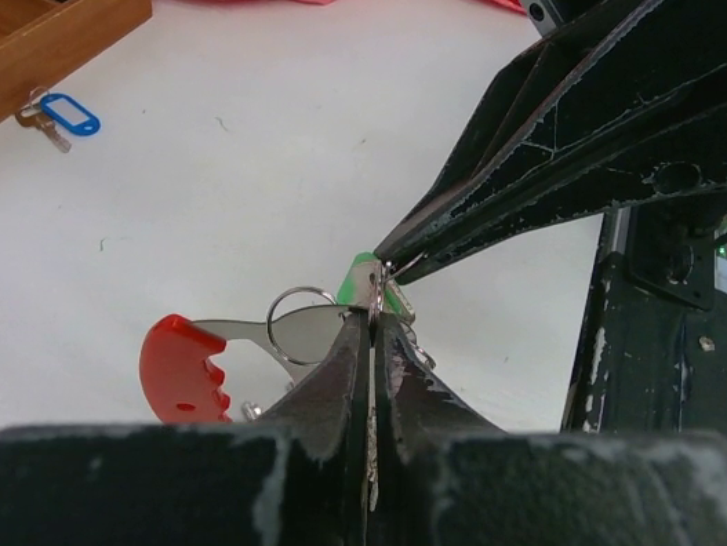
Find the depth of the surface at (626, 86).
(A) 7.3 cm (B) 11.0 cm
=> B
Find the depth of the surface at (97, 403).
(A) 41.9 cm (B) 19.8 cm (C) 28.8 cm (D) 13.6 cm
=> C
Find the depth of the surface at (366, 331).
(A) 12.9 cm (B) 23.7 cm
=> A
Find the depth of the surface at (537, 233).
(A) 41.6 cm (B) 21.4 cm
=> A
Find the depth of the surface at (653, 226).
(A) 28.1 cm (B) 64.8 cm (C) 98.4 cm (D) 42.7 cm
=> D
Find the depth of the surface at (353, 411).
(A) 12.3 cm (B) 8.4 cm
=> B
How far does the camera sit from the surface at (306, 24)?
(A) 96.6 cm (B) 51.1 cm (C) 182.6 cm (D) 27.0 cm
=> B
